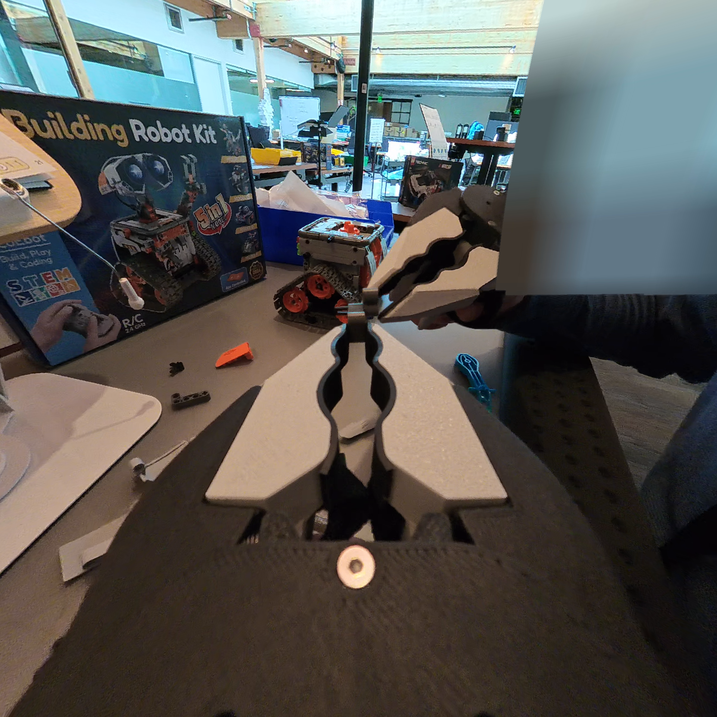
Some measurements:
Operator: Please report the distance between the lens and the point at (65, 513). Answer in a sentence.
Robot: I'd estimate 0.2 meters.
Operator: Checking: how far is the point at (132, 292) from my camera right now? Answer in a sentence.
Robot: It's roughly 0.2 meters from the lens.
Operator: Can you tell me which is farther away, the point at (75, 514) or the point at (678, 386)? Answer in a sentence.
Robot: The point at (678, 386) lies farther out.
Operator: Based on this photo, what's the distance between the point at (65, 513) and the point at (678, 386)? Tell me briefly.
Robot: Approximately 2.5 meters.
Operator: Is it the case that the point at (446, 182) lies farther from the camera than the point at (635, 438)?
Robot: Yes
